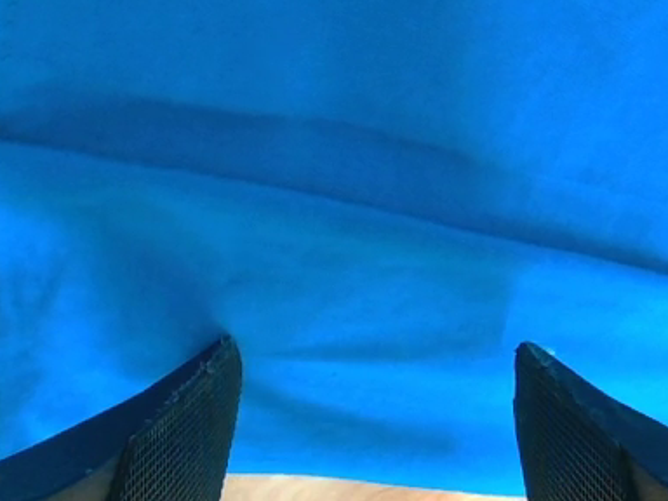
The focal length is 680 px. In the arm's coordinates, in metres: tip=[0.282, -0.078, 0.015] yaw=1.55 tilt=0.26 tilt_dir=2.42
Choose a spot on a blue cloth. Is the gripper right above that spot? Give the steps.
Blue cloth: pixel (388, 115)
Where the gripper would land: (370, 347)
Offset right in the image ~ 0.003 m
Offset up in the image ~ 0.056 m
Image right, in the arm's axes = (cos(yaw), sin(yaw)) = (cos(1.55), sin(1.55)) = (0.021, 1.000)
Image up, in the arm's axes = (-sin(yaw), cos(yaw)) = (-1.000, 0.021)
Move = offset right * image right + offset up * image up = 0.003 * (0.021, 1.000) + 0.056 * (-1.000, 0.021) = (-0.056, 0.004) m
Target = tip + move = (0.282, -0.078) + (-0.056, 0.004) = (0.226, -0.074) m
Distance to move = sqrt((-0.056)**2 + 0.004**2) = 0.056 m
Lined up (within 0.02 m)? 0.056 >= 0.02, so no
